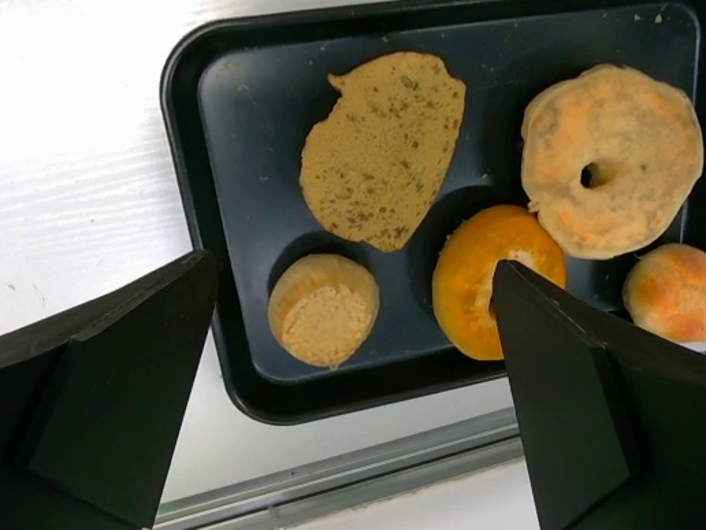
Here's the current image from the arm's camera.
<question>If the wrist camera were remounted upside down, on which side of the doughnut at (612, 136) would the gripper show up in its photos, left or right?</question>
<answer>right</answer>
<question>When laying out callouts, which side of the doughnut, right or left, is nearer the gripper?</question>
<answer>left</answer>
